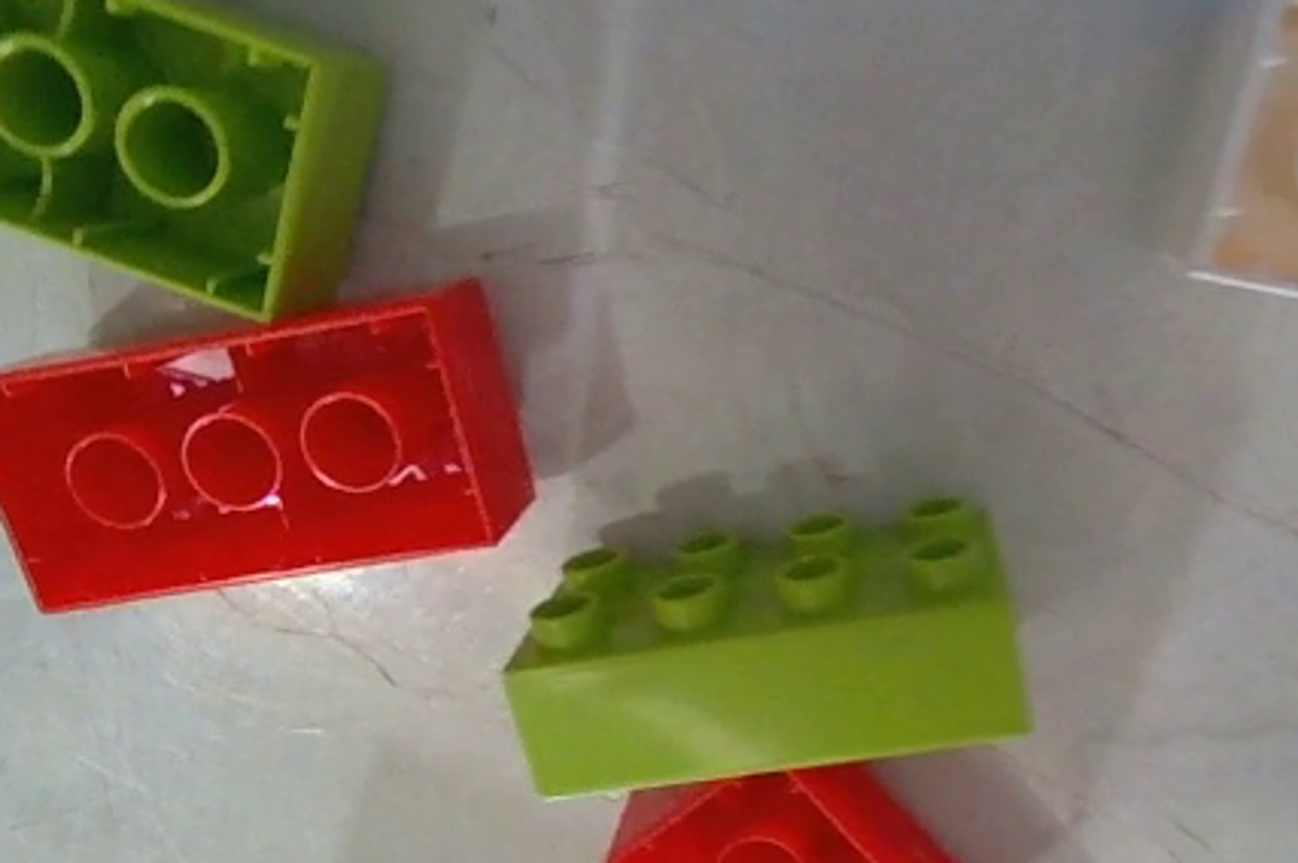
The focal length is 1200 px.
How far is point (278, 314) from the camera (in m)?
0.144
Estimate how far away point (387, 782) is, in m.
0.191
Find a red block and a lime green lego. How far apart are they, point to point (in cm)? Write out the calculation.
Red block: pixel (335, 439), depth ≈ 15.1 cm
Lime green lego: pixel (113, 113), depth ≈ 13.9 cm
Gap across the image ≈ 4.3 cm
Depth gap = 15.1 - 13.9 = 1.2 cm
Straight-line distance = √(gap across the image² + depth gap²) = √(4.3² + 1.2²) = 4.5 cm
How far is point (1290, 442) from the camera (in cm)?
16.5
